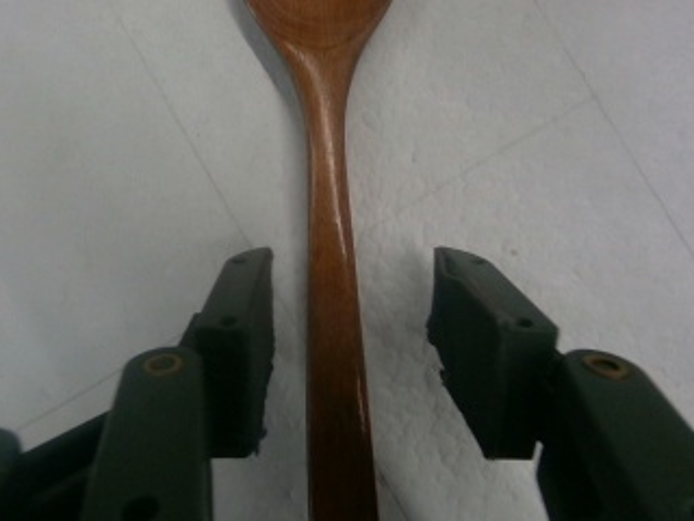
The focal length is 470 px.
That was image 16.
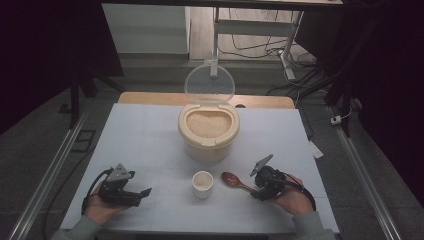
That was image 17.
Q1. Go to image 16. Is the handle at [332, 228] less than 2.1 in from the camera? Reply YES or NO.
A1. NO

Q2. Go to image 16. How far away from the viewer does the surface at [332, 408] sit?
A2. 3.6 in

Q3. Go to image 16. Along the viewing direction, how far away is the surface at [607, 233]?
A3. 4.7 in

